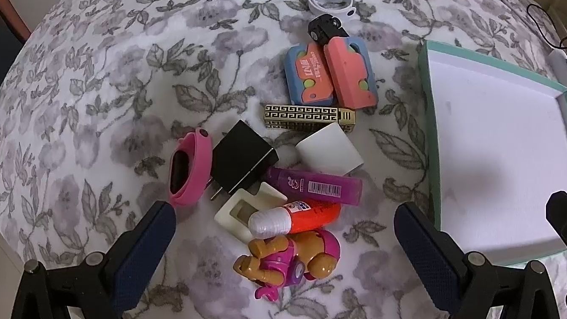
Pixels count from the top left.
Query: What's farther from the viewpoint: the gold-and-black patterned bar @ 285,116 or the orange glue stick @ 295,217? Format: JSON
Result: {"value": "gold-and-black patterned bar"}
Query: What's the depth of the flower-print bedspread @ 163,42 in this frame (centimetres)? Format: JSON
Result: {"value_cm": 30.6}
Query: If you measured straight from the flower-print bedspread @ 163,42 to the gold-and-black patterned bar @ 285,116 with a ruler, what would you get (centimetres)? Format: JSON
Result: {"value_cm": 20.9}
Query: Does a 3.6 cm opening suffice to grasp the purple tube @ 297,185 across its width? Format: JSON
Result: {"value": true}
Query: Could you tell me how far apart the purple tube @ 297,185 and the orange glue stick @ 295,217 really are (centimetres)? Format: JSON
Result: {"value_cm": 3.3}
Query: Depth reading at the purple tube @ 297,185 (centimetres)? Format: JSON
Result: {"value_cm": 19.5}
